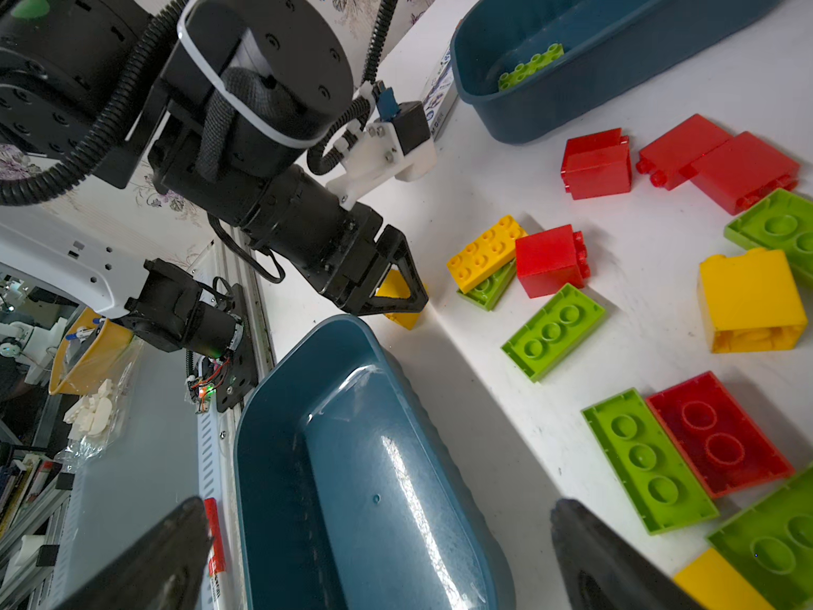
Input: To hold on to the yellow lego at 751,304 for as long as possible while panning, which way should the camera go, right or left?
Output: right
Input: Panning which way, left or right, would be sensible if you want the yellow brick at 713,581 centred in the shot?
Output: right
